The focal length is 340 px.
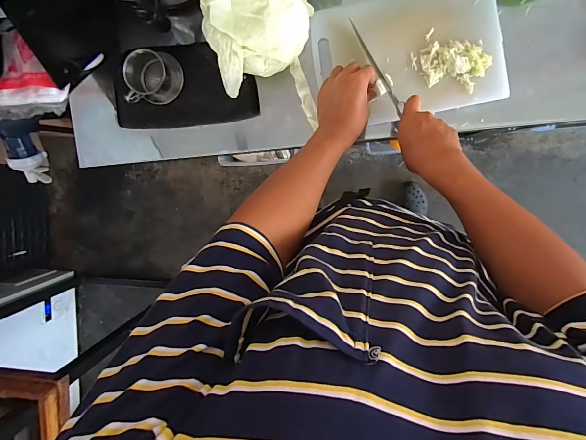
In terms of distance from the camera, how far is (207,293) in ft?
0.972

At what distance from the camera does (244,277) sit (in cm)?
31.4

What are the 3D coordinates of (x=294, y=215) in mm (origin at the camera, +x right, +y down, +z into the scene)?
(3, -6, 396)

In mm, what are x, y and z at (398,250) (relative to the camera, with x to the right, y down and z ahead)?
(111, 30, 353)

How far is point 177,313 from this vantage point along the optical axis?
0.934ft

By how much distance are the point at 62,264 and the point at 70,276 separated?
0.115 m

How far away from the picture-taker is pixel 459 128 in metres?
0.560

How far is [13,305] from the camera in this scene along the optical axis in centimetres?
132.4

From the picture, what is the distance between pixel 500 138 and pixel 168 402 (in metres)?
1.394

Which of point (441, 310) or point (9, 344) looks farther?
point (9, 344)

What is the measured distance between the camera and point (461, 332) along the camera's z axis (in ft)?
0.818

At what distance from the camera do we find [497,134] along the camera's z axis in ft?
3.875

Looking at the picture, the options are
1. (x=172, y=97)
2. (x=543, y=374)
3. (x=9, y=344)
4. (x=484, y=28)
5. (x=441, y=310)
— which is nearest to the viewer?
(x=543, y=374)

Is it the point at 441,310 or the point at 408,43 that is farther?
the point at 408,43

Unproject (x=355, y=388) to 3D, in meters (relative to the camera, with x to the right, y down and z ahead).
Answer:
(0.037, 0.097, 0.203)

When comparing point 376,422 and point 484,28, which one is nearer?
point 376,422

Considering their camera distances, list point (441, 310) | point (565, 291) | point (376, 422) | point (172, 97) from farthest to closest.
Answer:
point (172, 97) > point (565, 291) > point (441, 310) > point (376, 422)

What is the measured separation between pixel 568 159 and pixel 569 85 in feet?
2.876

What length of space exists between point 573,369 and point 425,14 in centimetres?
53.8

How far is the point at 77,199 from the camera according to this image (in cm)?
150.0

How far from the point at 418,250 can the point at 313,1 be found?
75.1cm

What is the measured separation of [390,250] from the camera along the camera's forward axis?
35.4 centimetres

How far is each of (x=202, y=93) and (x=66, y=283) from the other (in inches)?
51.16
